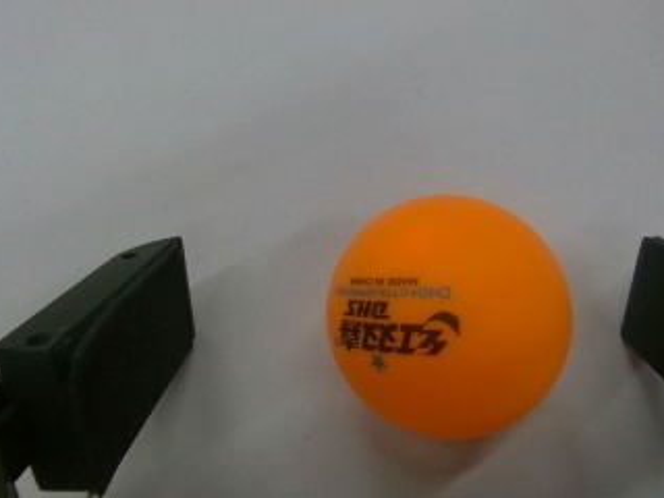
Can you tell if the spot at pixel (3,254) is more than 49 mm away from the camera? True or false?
True.
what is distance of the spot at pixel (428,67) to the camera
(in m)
0.13 m.
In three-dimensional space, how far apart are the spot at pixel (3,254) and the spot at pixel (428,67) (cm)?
12 cm.
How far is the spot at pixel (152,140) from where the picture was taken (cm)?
12 cm.
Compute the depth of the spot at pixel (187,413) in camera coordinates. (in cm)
9 cm.
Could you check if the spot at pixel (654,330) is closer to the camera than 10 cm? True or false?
True.
